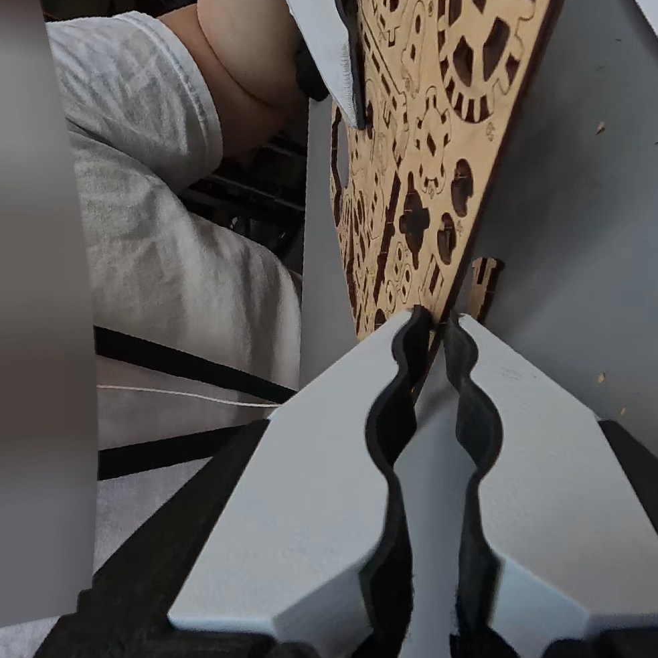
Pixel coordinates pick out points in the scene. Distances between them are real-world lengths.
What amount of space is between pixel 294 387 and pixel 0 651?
18.9 cm

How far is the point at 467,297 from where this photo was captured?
7.11 inches

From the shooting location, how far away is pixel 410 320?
126mm

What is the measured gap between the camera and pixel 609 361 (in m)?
0.118

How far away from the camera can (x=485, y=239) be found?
0.177 meters

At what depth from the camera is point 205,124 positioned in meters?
0.436

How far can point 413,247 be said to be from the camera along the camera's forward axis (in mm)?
157

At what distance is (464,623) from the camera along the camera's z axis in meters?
0.148

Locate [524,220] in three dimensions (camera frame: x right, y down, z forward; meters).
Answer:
(0.062, -0.034, 0.159)

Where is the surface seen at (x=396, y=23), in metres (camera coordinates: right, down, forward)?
(0.021, -0.084, 0.152)

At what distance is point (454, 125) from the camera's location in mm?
119

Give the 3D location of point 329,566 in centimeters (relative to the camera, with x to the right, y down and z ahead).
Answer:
(0.1, 3.1, 7.0)

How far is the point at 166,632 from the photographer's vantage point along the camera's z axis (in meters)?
0.066
